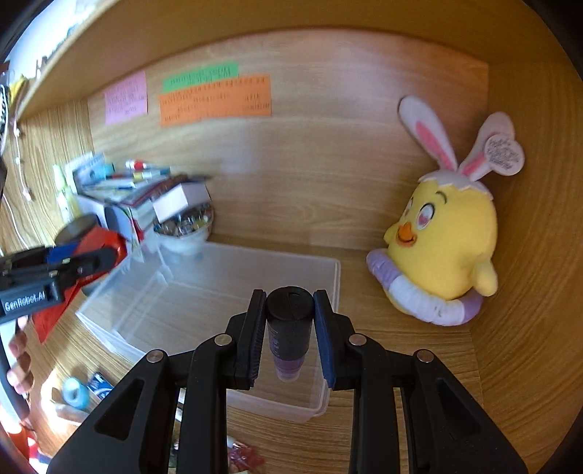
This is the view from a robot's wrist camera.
Measured from the camera, the closer of pixel 440,92 and pixel 229,228 is pixel 440,92.
Of the two, pixel 169,212 and pixel 427,335, the one nearest the camera is pixel 427,335.
Relative to the camera, pixel 392,288 sits at a depth of 20.4 cm.
Along the camera's viewing axis, pixel 278,174 is 33.3 cm out.
